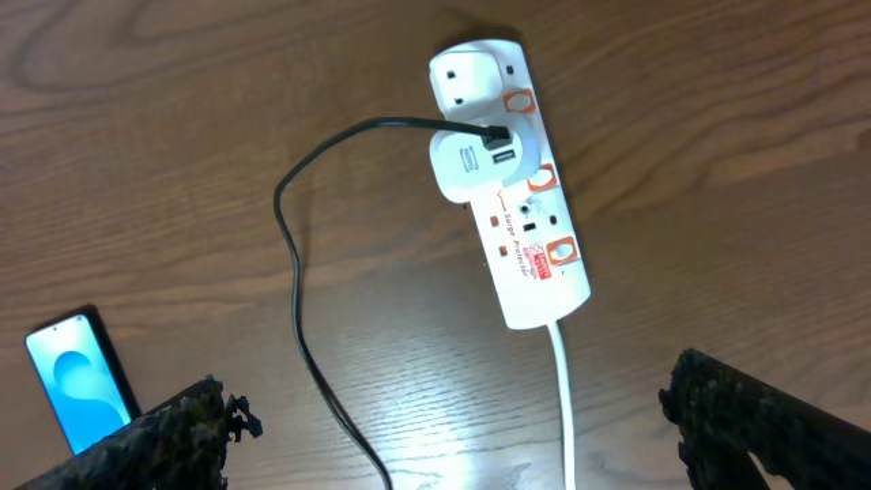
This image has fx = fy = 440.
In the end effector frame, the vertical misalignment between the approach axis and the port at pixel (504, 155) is 0.6cm up.
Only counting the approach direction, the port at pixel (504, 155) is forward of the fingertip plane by 20.4cm.
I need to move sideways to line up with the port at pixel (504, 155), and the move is 4.4cm to the right.
